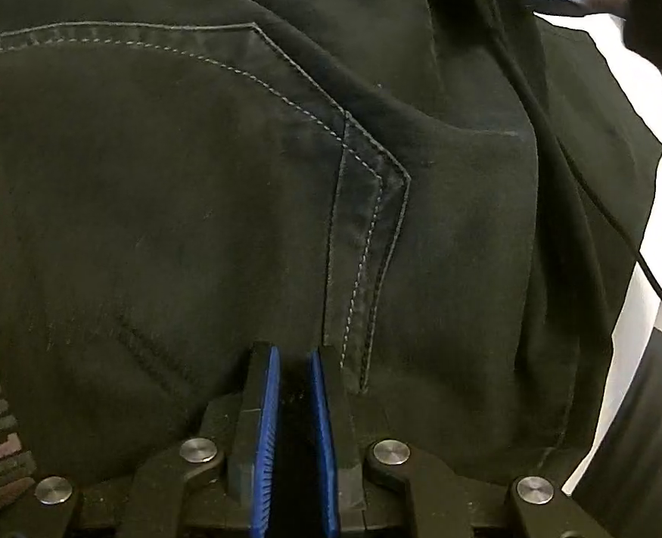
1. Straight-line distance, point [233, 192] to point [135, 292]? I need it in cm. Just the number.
4
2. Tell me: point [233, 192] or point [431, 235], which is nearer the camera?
point [233, 192]
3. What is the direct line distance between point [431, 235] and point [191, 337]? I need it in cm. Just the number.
8
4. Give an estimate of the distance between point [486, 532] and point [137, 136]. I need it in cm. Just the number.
12
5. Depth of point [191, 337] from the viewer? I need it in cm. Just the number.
11
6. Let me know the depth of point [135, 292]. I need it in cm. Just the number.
11
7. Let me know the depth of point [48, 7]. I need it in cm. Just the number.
11
